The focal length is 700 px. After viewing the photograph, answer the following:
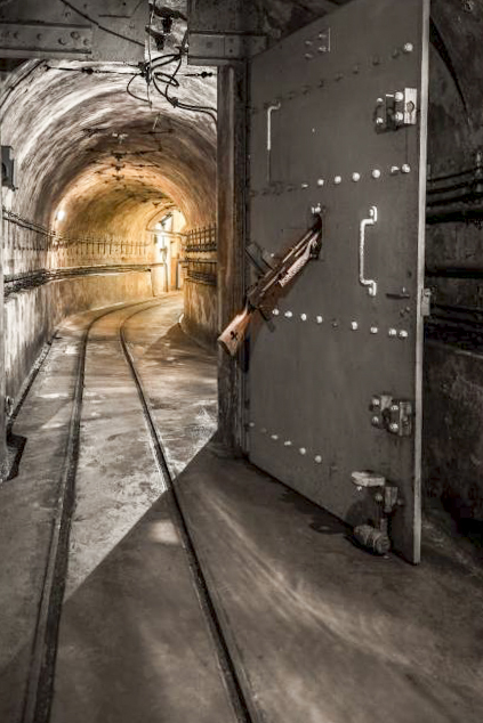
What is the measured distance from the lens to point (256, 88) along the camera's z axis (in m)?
5.83

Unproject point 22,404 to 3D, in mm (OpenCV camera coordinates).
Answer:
(-2853, 555, 9086)

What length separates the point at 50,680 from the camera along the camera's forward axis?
3.11 metres

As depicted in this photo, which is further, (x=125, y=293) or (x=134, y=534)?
(x=125, y=293)

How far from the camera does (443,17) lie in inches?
172

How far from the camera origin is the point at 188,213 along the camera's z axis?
1867 cm

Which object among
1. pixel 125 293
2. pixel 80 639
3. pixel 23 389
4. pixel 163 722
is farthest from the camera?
pixel 125 293

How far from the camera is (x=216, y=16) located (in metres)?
6.14

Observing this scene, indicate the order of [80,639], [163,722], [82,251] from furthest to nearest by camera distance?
[82,251], [80,639], [163,722]

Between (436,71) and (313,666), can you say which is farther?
(436,71)

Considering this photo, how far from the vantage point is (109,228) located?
25.6 metres

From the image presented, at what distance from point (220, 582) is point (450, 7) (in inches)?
148

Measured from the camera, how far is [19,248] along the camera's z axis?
11144mm

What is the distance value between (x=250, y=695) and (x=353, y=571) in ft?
4.50

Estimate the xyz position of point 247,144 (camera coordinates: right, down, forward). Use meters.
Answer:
(0.05, -2.00, 6.34)

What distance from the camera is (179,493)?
5558mm

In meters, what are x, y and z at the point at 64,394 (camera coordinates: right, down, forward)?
(-2.47, 0.45, 9.75)

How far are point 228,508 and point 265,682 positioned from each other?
2.20 meters

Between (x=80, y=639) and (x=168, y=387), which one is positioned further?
(x=168, y=387)

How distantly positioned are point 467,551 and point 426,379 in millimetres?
1205

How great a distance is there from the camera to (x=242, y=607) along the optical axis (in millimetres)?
3759

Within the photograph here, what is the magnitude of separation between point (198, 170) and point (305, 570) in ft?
37.7

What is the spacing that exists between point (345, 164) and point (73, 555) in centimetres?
309
